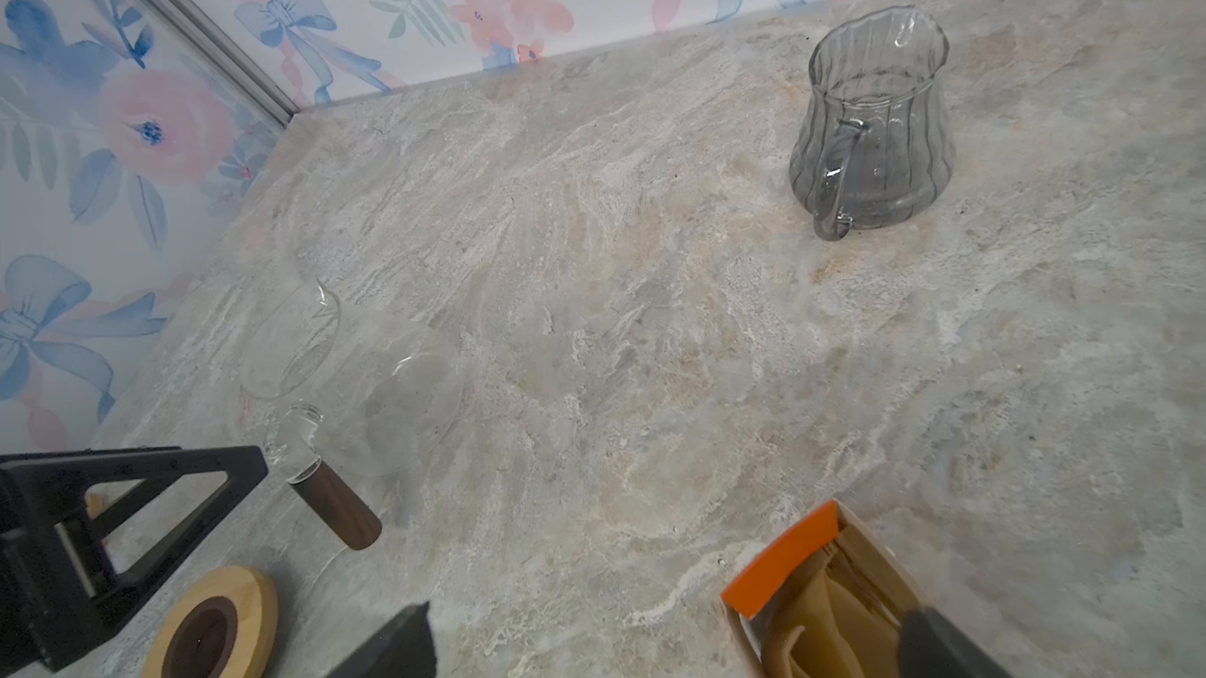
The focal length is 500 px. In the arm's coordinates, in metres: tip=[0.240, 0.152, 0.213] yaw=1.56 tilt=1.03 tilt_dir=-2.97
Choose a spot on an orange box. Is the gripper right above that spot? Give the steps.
Orange box: pixel (778, 560)
Going straight down, the gripper lands at: (739, 644)
Error right in the image ≈ 0.016 m
Error up in the image ≈ 0.024 m
Image right, in the arm's axes = (cos(yaw), sin(yaw)) = (cos(1.56), sin(1.56)) = (0.011, 1.000)
Image up, in the arm's axes = (-sin(yaw), cos(yaw)) = (-1.000, 0.011)
Move = error right * image right + error up * image up = 0.016 * (0.011, 1.000) + 0.024 * (-1.000, 0.011) = (-0.024, 0.016) m
Target = tip + move = (0.240, 0.152) + (-0.024, 0.016) = (0.216, 0.168) m
Length of the move = sqrt((-0.024)^2 + 0.016^2) = 0.029 m
Lined up (within 0.02 m)? 0.029 >= 0.02, so no
